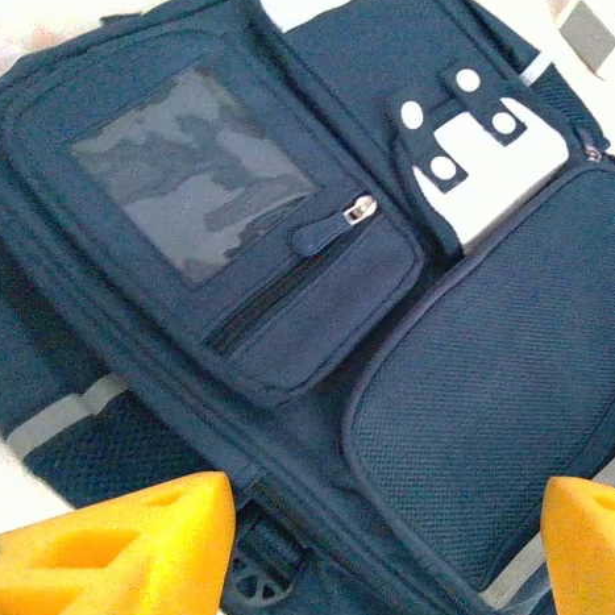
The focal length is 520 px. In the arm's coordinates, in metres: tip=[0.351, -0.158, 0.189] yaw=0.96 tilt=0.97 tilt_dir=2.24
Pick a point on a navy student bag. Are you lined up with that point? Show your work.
Navy student bag: at (236, 275)
Where the gripper would land if lowered vertically: (255, 535)
Gap right in the image ≈ -0.024 m
Gap up in the image ≈ 0.102 m
Image right, in the arm's axes = (cos(yaw), sin(yaw)) = (cos(0.96), sin(0.96)) = (0.574, 0.819)
Image up, in the arm's axes = (-sin(yaw), cos(yaw)) = (-0.819, 0.574)
Move = gap right · image right + gap up · image up = -0.024 · (0.574, 0.819) + 0.102 · (-0.819, 0.574) = (-0.097, 0.039) m
New position = tip + move = (0.351, -0.158) + (-0.097, 0.039) = (0.254, -0.119) m
Distance to move = √((-0.097)² + 0.039²) = 0.105 m
Lined up (within 0.02 m)? 0.105 ≥ 0.02, so no
